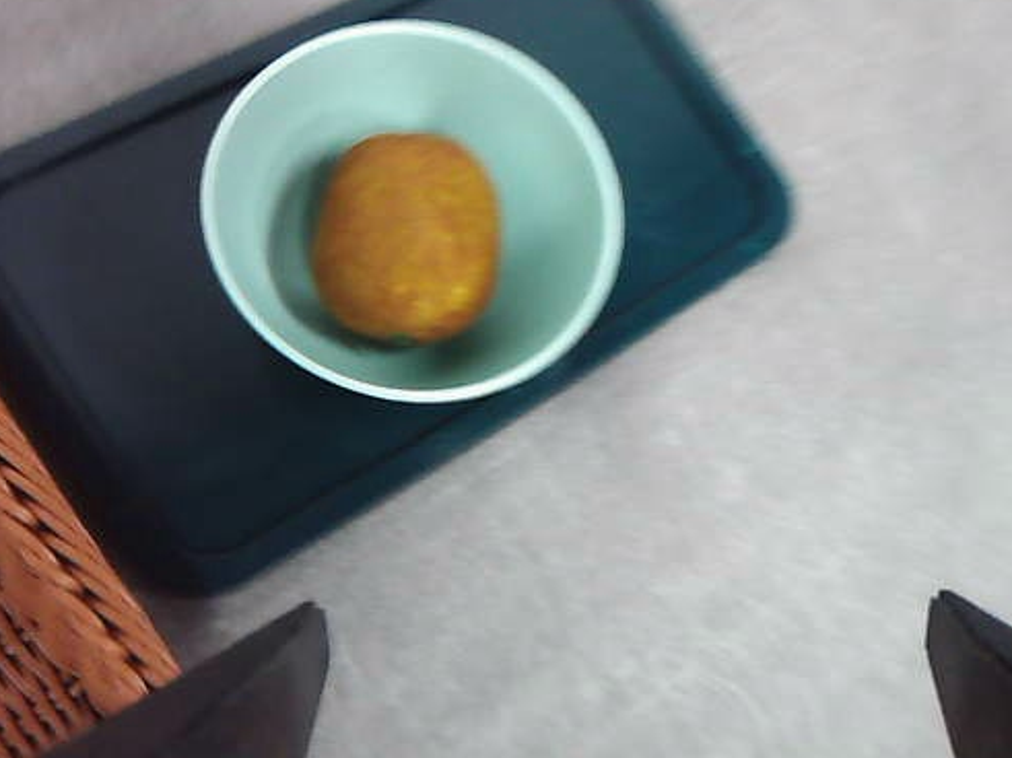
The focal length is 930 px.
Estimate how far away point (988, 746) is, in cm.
10.5
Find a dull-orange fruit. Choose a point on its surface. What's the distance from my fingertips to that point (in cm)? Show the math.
Where the fingertips would meet: pixel (639, 623), depth ≈ 12.3 cm
Dull-orange fruit: pixel (407, 239), depth ≈ 29.0 cm
Ahead = object depth - fingertip depth = 29.0 - 12.3 = 16.7 cm
Right of the fingertips ≈ -7.1 cm
Down from the fingertips ≈ -7.9 cm
Total distance = sqrt(ahead^2 + right^2 + down^2) = sqrt(16.7^2 + (-7.1)^2 + (-7.9)^2) = 19.8 cm
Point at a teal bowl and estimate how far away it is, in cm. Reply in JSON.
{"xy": [551, 169], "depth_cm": 31.7}
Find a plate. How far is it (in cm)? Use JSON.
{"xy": [81, 316], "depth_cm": 30.4}
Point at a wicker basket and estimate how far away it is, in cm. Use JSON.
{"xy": [19, 606], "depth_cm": 27.1}
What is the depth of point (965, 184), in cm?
39.8
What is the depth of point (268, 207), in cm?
30.6
